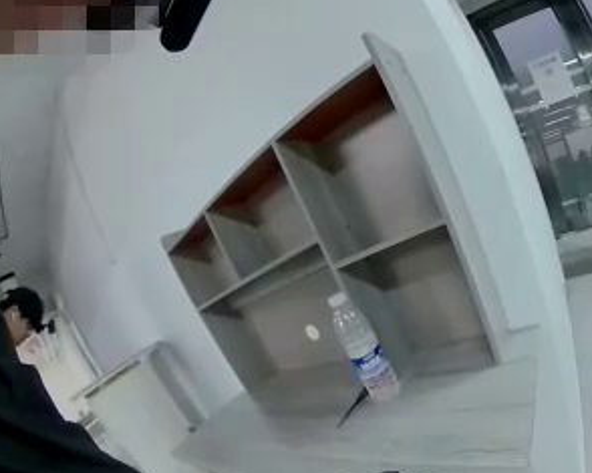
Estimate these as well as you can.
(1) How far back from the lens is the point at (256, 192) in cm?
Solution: 86.0 centimeters
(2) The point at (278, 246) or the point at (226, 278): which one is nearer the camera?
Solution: The point at (278, 246)
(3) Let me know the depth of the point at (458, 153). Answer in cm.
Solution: 50.9 centimeters
